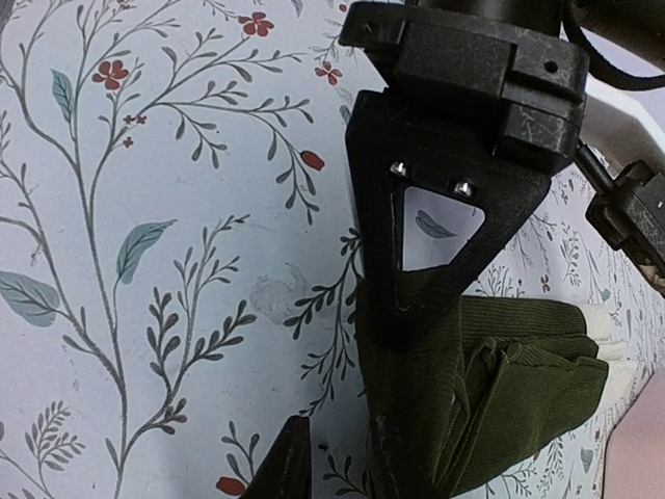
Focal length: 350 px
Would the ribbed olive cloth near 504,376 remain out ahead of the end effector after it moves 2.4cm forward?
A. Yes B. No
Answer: A
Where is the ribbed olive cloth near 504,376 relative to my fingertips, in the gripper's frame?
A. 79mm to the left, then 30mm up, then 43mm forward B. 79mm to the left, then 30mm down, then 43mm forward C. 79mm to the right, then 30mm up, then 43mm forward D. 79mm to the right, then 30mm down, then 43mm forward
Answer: D
